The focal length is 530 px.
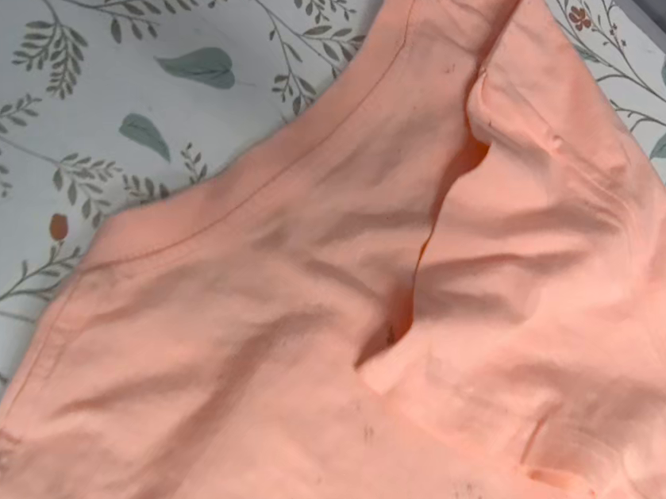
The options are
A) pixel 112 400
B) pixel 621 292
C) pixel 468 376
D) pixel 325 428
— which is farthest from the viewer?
pixel 621 292

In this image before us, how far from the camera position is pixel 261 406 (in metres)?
0.22

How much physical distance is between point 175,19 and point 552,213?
7.91 inches

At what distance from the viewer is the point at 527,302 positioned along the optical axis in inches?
10.19

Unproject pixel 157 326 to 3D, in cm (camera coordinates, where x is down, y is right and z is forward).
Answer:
(2.9, -6.7, 21.5)

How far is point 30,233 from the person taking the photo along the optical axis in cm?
21.2

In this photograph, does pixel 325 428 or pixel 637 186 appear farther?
pixel 637 186

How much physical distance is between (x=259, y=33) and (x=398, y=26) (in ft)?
0.24

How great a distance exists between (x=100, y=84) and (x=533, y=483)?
0.847 ft

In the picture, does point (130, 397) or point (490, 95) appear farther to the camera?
point (490, 95)

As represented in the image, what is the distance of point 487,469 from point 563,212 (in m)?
0.13

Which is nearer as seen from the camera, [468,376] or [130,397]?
[130,397]

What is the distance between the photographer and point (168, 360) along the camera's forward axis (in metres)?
0.21

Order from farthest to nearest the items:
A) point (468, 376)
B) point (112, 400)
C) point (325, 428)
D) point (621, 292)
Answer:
point (621, 292) → point (468, 376) → point (325, 428) → point (112, 400)

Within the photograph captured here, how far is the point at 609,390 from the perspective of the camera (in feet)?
0.87

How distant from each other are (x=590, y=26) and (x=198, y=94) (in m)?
0.25

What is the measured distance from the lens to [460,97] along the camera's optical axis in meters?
0.28

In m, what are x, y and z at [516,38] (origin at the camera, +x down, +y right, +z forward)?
(-0.108, 0.102, 0.293)

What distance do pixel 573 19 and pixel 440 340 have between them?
0.711 ft

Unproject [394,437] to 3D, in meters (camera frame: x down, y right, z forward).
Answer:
(0.079, 0.028, 0.234)

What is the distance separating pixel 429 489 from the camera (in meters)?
0.23

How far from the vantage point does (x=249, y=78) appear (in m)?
0.25

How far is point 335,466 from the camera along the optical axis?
223 millimetres
